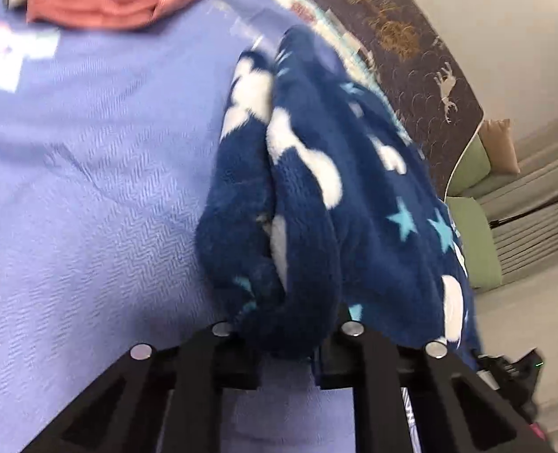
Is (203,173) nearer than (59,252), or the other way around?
(59,252)

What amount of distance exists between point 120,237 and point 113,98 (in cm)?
10.4

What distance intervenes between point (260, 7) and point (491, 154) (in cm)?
152.0

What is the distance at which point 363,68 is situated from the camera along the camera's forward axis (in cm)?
74.9

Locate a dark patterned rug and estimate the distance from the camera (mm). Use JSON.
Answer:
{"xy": [416, 35], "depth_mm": 861}

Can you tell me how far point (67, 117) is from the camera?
11.9 centimetres

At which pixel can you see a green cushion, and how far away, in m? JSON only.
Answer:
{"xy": [477, 239], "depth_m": 1.128}

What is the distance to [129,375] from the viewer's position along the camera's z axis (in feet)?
0.19

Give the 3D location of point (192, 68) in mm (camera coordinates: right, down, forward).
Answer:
(-78, -138, 204)

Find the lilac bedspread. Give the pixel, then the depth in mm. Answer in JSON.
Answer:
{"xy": [92, 167], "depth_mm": 114}

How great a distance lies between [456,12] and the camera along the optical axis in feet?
2.58

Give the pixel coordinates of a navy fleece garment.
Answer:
(314, 195)

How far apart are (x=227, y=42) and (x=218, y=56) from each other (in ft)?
0.15

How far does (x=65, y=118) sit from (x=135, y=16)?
15.4 centimetres

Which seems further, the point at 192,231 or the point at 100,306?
the point at 192,231

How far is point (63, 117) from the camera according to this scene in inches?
4.65

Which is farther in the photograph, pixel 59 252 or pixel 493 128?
pixel 493 128

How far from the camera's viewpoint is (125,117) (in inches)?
5.50

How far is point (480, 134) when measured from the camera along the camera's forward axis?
1190 millimetres

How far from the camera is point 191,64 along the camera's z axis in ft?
0.68

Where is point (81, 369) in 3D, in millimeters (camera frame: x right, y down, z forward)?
(-81, 61, 79)
